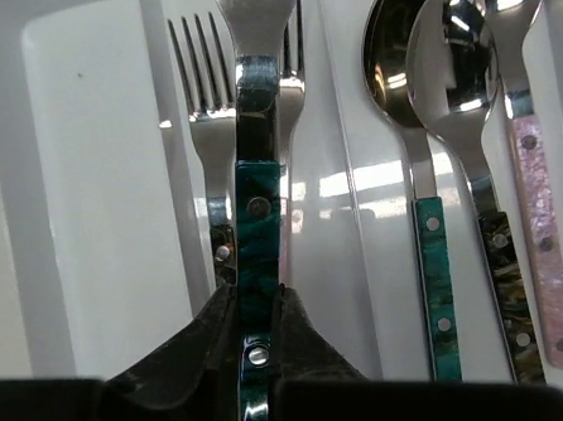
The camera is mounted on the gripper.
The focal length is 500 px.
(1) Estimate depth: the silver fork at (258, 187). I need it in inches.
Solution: 5.2
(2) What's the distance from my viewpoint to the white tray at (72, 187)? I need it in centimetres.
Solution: 25.9
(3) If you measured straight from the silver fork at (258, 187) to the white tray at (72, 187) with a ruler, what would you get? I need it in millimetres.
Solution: 164
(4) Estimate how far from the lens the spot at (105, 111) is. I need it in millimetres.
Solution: 258
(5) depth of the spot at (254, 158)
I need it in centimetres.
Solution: 13.1
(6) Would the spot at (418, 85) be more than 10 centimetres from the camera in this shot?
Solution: yes
